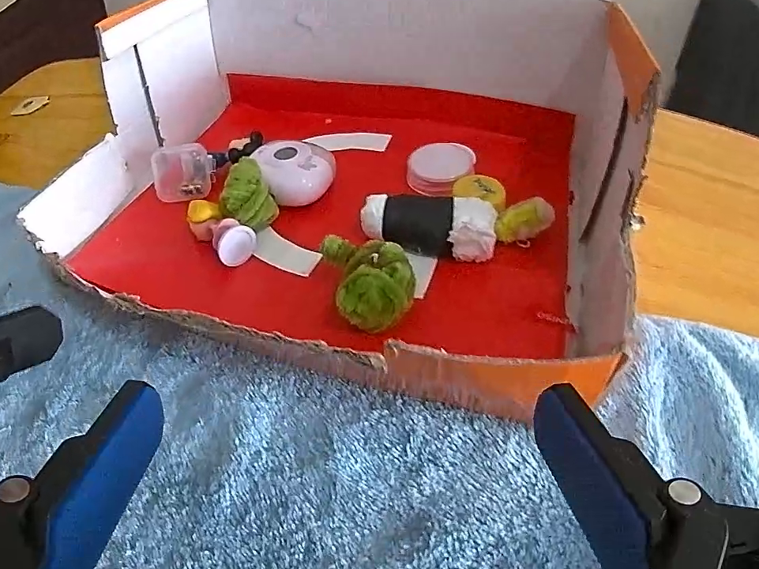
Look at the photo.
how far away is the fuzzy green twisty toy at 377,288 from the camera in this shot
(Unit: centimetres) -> about 18.8 centimetres
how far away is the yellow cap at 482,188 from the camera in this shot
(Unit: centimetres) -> about 25.4 centimetres
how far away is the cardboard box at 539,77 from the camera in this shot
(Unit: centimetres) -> about 27.3 centimetres
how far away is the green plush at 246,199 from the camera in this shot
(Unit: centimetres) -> about 24.0 centimetres
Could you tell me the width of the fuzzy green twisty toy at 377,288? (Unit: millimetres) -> about 31 millimetres
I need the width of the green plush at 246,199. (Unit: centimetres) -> about 2.5 centimetres
